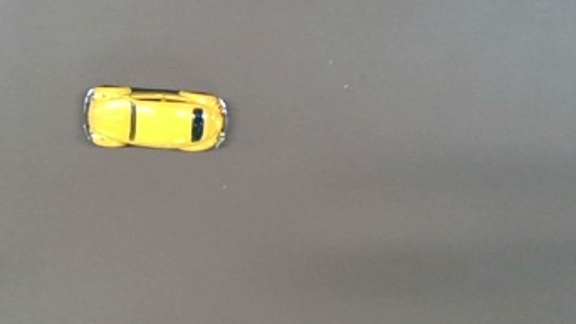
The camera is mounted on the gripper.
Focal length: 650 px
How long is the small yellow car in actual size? about 110 millimeters
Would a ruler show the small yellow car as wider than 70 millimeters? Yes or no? no
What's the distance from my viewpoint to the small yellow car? about 498 millimeters
